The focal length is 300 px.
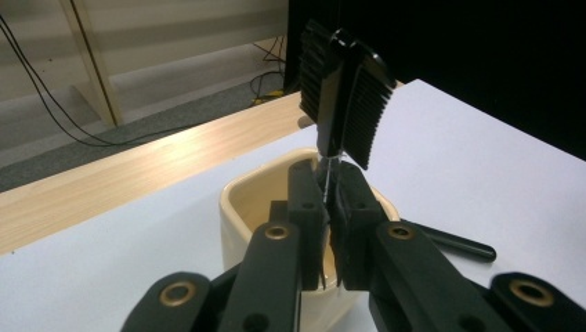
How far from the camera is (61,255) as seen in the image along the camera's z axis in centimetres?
23.5

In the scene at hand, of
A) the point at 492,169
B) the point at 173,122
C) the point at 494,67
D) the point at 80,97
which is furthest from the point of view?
the point at 173,122

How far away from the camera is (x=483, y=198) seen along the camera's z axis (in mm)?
341

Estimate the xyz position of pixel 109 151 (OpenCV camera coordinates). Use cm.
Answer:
(-78.3, -6.2, 127.0)

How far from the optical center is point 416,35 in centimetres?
103.0

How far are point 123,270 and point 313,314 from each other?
168 mm

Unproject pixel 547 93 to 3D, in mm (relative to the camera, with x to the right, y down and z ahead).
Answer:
(653, -186, 763)

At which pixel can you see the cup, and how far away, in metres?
(259, 208), 0.200 metres

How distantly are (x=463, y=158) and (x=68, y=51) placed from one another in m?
1.301

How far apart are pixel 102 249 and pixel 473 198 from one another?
374 mm

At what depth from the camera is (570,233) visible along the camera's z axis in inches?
12.52

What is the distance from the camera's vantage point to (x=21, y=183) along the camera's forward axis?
3.611 ft

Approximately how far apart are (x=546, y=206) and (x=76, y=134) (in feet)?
5.109

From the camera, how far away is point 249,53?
181.3 cm

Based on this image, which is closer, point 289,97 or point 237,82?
point 289,97

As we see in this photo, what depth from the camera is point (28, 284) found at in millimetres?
217

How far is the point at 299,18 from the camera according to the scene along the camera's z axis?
1.230 metres

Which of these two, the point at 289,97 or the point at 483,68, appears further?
the point at 483,68
